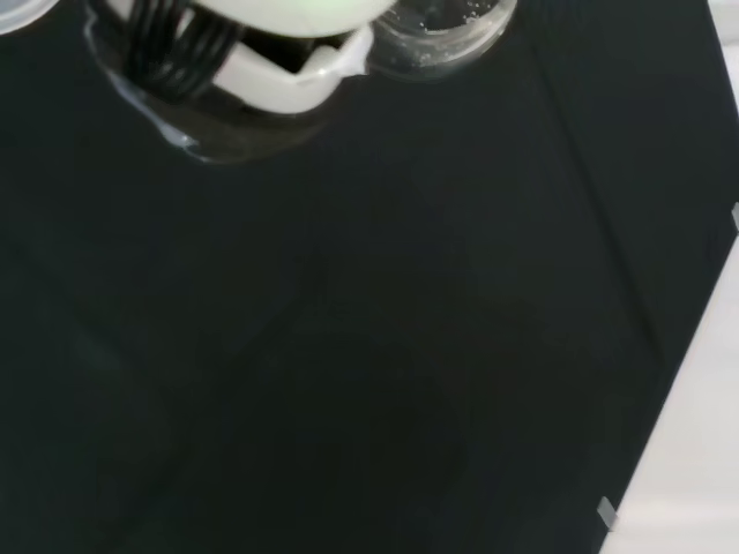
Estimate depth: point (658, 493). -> 76.0 centimetres.
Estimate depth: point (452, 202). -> 53.9 centimetres.
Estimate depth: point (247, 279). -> 41.7 centimetres.
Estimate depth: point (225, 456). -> 41.7 centimetres.
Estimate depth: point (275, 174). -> 42.4 centimetres.
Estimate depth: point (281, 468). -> 44.7 centimetres.
